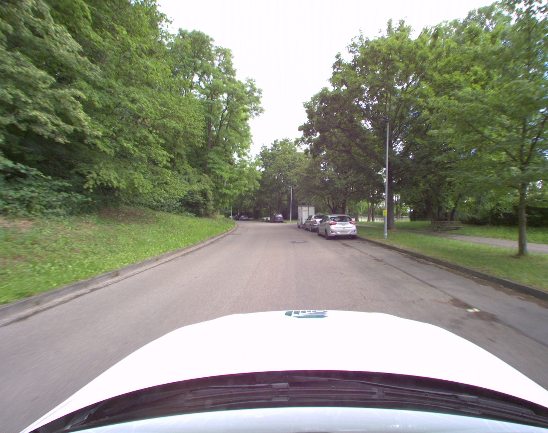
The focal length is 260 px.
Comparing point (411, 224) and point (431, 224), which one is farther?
point (411, 224)

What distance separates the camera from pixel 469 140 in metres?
7.89

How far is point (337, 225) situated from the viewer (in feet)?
48.1

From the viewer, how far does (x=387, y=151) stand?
48.1 ft

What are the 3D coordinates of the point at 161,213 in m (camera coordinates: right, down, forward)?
(-7.37, -0.24, 18.50)

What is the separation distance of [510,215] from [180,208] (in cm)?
2528

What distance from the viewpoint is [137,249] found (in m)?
9.54

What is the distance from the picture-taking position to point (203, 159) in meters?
29.6

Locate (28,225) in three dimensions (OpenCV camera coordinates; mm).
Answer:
(-7010, 231, 8443)

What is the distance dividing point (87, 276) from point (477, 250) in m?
11.4

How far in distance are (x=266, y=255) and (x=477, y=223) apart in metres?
22.8

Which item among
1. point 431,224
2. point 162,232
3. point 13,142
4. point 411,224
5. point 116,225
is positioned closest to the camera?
point 13,142

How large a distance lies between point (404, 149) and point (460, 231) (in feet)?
25.2

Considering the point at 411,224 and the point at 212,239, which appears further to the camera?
the point at 411,224

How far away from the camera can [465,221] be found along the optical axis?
79.3 feet

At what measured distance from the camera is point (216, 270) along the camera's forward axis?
24.9 feet

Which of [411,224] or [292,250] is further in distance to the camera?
[411,224]

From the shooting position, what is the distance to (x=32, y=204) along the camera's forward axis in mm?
9056

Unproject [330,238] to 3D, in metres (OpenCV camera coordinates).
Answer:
(3.36, 1.27, 15.15)

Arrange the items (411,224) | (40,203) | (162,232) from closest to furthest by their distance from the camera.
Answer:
(40,203), (162,232), (411,224)

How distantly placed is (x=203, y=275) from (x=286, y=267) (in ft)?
7.30

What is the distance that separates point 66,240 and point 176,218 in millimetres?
10749

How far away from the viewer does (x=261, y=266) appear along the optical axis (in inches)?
308
